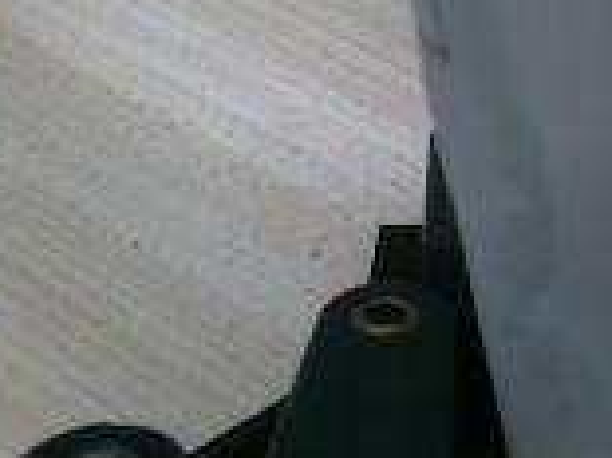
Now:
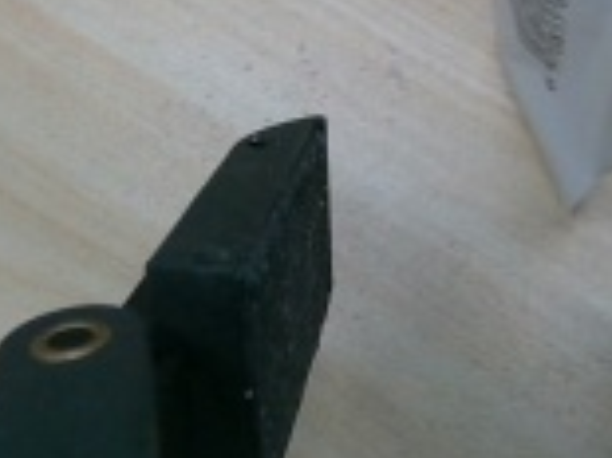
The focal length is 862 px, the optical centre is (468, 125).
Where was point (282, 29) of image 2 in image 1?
out of view
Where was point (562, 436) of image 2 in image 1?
out of view
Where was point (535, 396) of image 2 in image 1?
out of view
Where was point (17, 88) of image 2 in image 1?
out of view
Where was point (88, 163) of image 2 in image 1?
out of view
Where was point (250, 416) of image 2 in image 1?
on the gripper
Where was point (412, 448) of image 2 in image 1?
out of view
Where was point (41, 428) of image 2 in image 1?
on the gripper
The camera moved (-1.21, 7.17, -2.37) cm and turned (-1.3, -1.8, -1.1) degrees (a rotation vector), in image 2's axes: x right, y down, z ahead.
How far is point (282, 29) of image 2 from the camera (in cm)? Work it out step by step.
Match in image 1: out of view, so can't triangulate
Estimated depth ≈ 14.9 cm
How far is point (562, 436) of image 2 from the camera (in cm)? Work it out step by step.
Match in image 1: out of view, so can't triangulate
Estimated depth ≈ 11.3 cm
